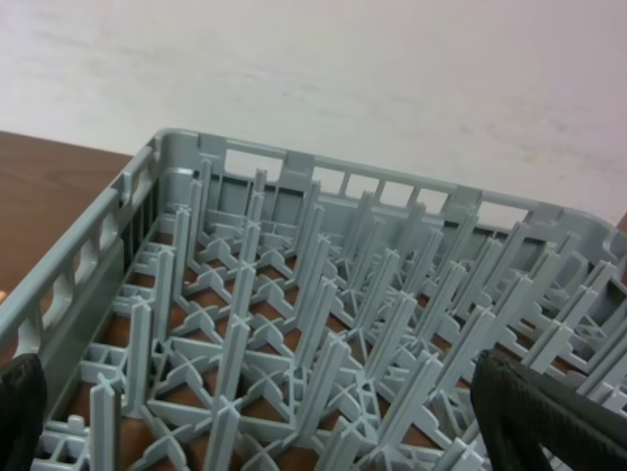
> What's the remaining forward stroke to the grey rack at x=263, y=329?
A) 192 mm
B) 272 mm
A) 192 mm
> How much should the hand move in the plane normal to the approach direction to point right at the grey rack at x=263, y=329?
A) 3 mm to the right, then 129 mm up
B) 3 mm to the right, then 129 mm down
B) 3 mm to the right, then 129 mm down
